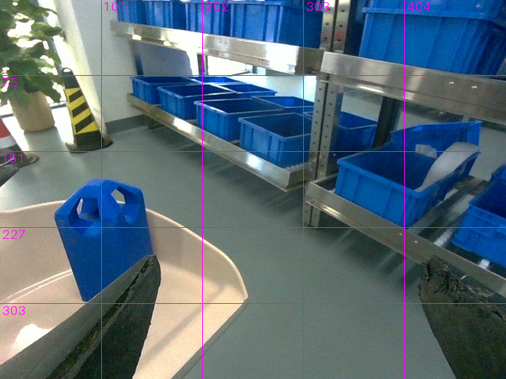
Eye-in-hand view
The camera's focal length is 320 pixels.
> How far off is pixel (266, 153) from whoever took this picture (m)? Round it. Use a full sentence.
From the lens, pixel (266, 153) is about 1.7 m away.
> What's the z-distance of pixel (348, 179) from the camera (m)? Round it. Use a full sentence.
The depth of pixel (348, 179) is 1.3 m.
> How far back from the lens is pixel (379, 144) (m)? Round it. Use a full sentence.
The distance from the camera to pixel (379, 144) comes out to 1.8 m.
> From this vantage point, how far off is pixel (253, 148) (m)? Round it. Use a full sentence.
Along the camera's viewing axis, pixel (253, 148) is 1.7 m out.
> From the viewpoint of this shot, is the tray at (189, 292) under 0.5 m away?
yes
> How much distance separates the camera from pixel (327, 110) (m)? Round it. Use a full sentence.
The distance from the camera to pixel (327, 110) is 1.4 m.
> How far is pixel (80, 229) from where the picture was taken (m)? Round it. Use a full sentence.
Pixel (80, 229) is at a depth of 0.2 m.
